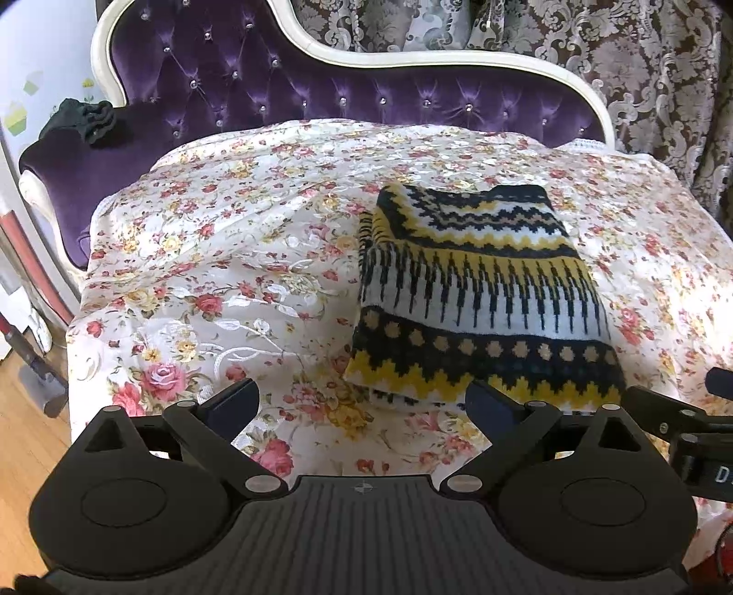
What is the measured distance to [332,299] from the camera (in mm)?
280

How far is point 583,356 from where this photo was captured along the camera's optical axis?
0.638 ft

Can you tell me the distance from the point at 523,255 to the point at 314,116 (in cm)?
63.4

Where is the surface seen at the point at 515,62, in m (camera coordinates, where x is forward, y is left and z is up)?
(0.560, -0.341, 0.541)

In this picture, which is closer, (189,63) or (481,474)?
(481,474)

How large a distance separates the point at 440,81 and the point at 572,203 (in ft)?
1.349

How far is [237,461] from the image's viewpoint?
0.067m

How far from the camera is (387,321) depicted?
0.681 ft

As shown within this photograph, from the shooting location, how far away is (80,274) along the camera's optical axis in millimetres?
505

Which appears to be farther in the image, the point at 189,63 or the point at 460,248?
the point at 189,63

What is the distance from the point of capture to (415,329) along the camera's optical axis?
0.212m

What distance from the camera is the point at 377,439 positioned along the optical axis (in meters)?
0.192

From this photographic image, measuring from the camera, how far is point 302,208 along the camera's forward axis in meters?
0.375

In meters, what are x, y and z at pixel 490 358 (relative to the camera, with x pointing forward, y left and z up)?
(0.205, -0.082, -0.034)

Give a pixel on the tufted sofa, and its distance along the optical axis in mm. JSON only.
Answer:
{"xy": [284, 92], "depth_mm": 655}

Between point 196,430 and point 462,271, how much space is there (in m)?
0.203

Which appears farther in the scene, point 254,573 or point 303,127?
point 303,127

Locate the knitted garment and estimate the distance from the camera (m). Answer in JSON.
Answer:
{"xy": [477, 293], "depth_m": 0.223}

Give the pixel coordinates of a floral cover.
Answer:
(206, 256)

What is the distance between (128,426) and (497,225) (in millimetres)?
306
